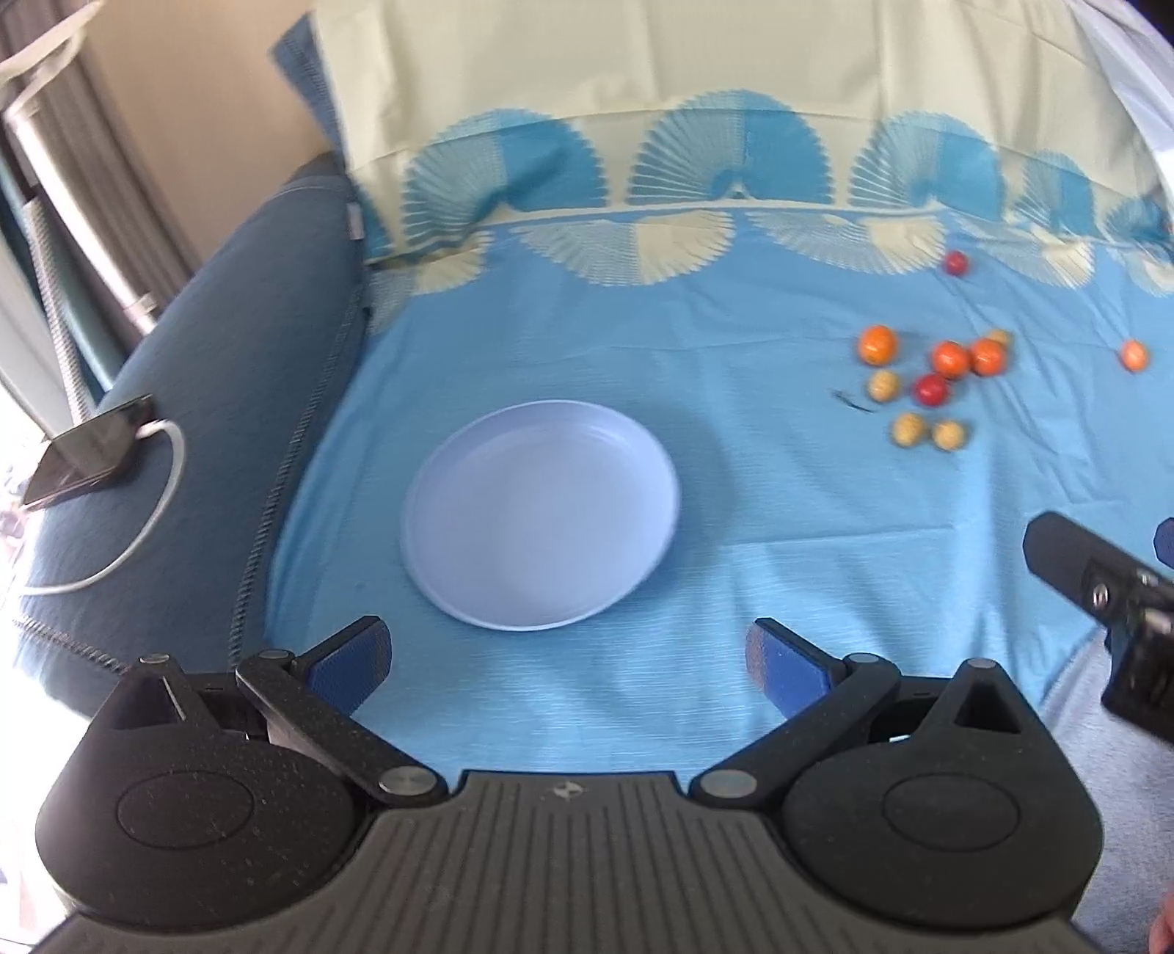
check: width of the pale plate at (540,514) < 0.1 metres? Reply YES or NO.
NO

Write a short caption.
Gripper above a fan-patterned cloth

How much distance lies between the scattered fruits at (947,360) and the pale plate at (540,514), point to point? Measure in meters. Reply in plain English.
The Euclidean distance from the scattered fruits at (947,360) to the pale plate at (540,514) measures 0.397 metres.

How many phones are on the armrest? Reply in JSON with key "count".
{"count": 1}

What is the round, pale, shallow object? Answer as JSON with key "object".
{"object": "plate"}

